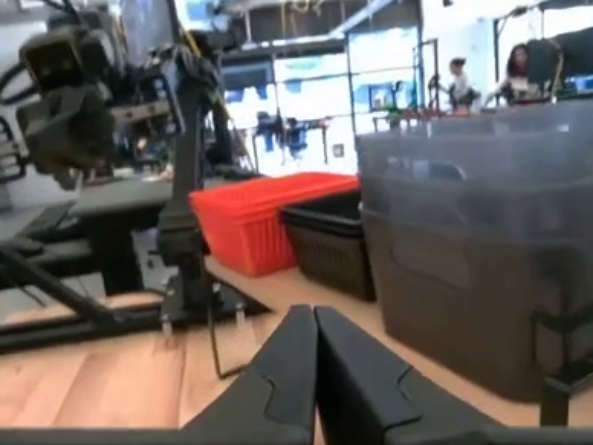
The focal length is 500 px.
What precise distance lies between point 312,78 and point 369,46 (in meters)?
0.65

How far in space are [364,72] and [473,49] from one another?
111.1cm

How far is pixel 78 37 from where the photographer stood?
0.41m

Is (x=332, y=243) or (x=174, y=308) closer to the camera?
(x=332, y=243)

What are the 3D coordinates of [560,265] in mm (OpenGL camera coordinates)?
(107, -18, -206)

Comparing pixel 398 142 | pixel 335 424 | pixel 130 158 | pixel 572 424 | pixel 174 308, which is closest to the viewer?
pixel 335 424

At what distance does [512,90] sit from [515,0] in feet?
3.52

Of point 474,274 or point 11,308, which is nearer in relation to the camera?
point 474,274

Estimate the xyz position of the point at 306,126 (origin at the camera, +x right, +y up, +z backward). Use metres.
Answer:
(0.091, 0.934, -4.850)

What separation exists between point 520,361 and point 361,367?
0.18 metres

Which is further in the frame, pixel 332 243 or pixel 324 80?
pixel 324 80

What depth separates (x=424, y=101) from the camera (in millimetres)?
5099

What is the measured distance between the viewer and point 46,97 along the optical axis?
0.40 m

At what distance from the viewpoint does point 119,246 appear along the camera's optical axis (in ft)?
3.35

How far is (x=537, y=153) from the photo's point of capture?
0.20 meters

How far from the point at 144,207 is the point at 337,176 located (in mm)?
600

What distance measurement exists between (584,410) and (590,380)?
0.02m

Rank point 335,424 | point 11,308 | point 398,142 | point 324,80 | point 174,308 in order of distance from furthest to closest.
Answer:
point 324,80 → point 11,308 → point 174,308 → point 398,142 → point 335,424

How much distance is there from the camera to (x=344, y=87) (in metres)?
4.96

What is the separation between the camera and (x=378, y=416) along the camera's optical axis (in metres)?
0.06

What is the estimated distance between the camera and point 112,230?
1010 millimetres

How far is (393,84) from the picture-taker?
198.33 inches

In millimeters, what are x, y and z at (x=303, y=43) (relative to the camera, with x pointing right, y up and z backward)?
(61, 1727, -4832)
